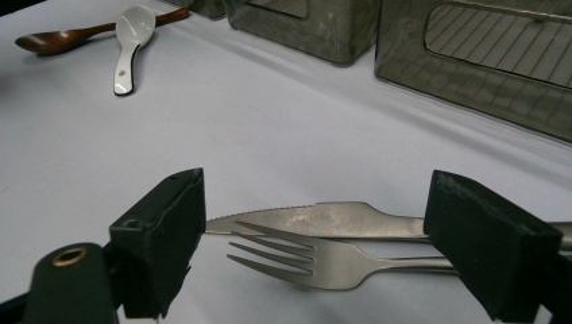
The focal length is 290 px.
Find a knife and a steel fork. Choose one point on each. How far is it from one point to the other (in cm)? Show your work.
Knife: pixel (339, 219), depth ≈ 14.8 cm
Steel fork: pixel (336, 266), depth ≈ 13.3 cm
Offset in the image plane ≈ 1.9 cm
Depth offset = 14.8 - 13.3 = 1.5 cm
Straight-line distance = √(offset in the image plane² + depth offset²) = √(1.9² + 1.5²) = 2.4 cm
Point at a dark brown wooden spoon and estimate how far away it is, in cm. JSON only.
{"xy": [50, 43], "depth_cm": 31.2}
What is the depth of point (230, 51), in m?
0.273
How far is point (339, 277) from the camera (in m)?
0.130
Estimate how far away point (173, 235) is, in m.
0.070
